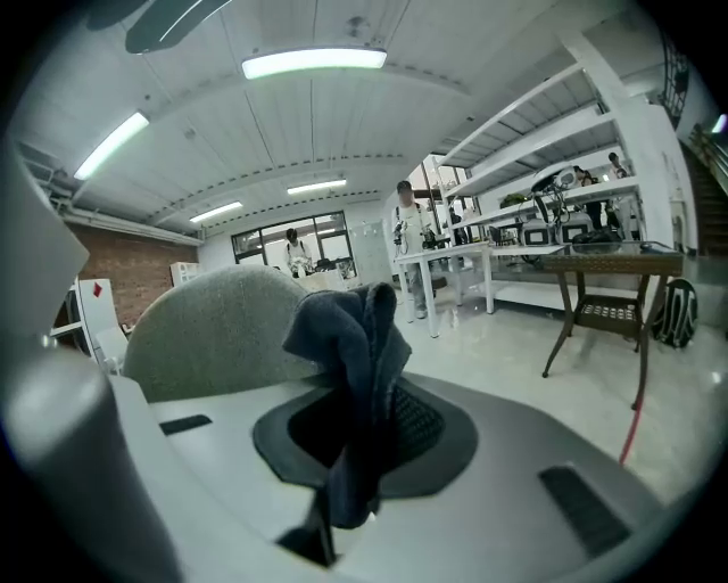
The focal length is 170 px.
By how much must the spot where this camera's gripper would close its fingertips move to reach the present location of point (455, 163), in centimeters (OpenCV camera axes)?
(113.3, -168.4, 170.7)

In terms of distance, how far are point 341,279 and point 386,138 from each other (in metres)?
2.605

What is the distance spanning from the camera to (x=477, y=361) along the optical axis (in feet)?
3.317

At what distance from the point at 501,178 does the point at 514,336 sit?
1.625m

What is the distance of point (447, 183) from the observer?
568.5cm

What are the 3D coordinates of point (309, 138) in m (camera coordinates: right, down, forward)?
(-0.909, -2.308, 2.072)

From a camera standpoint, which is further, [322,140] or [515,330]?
[322,140]

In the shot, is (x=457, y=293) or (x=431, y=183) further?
(x=431, y=183)

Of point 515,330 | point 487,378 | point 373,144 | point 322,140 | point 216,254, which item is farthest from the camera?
point 216,254

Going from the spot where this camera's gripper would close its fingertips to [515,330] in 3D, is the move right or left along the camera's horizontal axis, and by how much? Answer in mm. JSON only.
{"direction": "right", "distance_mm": 1243}

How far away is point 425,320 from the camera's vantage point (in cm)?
191.8

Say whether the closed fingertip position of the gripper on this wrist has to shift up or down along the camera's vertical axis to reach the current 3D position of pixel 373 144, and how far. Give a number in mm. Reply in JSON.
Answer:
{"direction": "up", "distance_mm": 2656}

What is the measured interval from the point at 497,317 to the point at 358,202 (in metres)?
4.450

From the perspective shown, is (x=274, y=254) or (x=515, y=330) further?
(x=274, y=254)

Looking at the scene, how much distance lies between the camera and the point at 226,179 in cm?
226.3

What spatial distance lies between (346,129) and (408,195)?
1573mm

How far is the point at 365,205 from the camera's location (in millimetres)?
4653

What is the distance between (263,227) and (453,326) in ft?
15.726

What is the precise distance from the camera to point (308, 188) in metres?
3.036

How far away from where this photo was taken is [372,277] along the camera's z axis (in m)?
4.870

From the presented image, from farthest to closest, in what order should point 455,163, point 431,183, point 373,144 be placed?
1. point 431,183
2. point 373,144
3. point 455,163

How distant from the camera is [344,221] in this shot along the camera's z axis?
4551 millimetres

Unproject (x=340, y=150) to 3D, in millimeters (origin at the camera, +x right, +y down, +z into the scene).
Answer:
(-511, -2474, 2591)

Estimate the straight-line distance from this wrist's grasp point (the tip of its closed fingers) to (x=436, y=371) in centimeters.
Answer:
116.0

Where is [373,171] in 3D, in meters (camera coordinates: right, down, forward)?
(0.105, -2.694, 3.514)

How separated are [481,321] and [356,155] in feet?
11.414

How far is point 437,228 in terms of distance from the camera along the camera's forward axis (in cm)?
586.5
